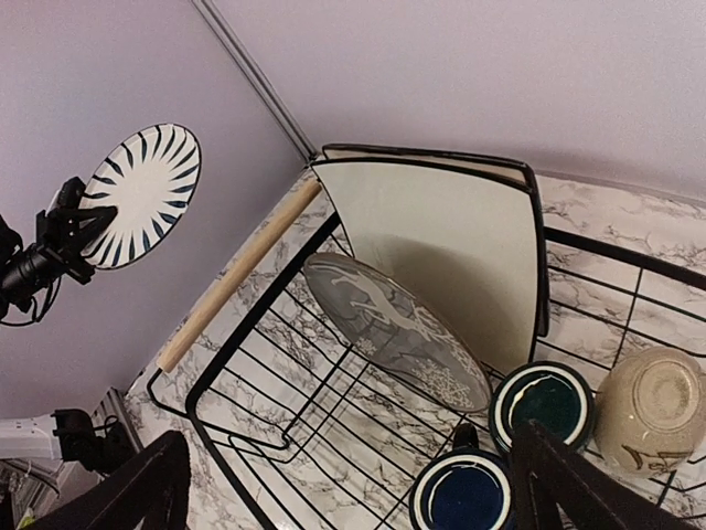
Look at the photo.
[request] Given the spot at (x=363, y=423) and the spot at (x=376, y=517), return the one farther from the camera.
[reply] The spot at (x=363, y=423)
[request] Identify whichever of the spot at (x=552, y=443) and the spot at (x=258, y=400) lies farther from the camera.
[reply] The spot at (x=258, y=400)
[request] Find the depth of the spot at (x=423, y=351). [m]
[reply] 0.344 m
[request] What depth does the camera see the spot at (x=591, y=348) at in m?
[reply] 0.332 m
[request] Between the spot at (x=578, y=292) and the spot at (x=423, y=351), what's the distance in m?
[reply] 0.203 m
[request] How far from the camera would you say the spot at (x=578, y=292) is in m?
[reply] 0.377 m
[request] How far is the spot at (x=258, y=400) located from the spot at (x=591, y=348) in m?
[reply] 0.428 m
